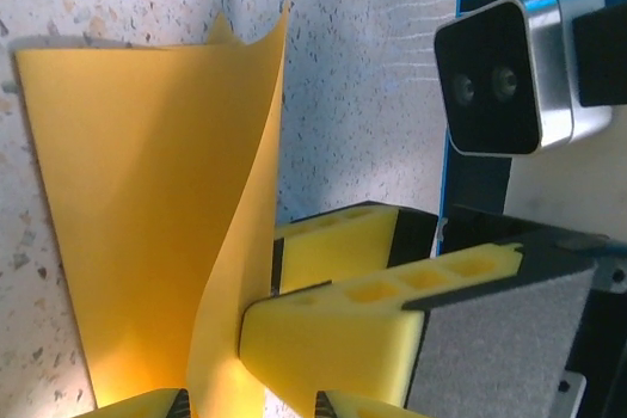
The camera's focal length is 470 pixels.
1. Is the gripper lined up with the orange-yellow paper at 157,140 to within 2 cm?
No.
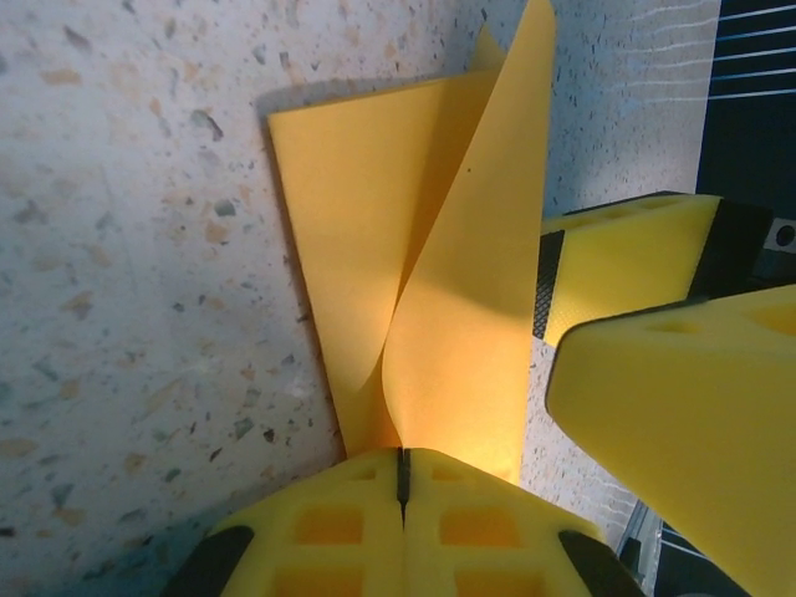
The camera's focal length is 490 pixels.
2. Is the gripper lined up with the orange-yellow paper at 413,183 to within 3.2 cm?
No.
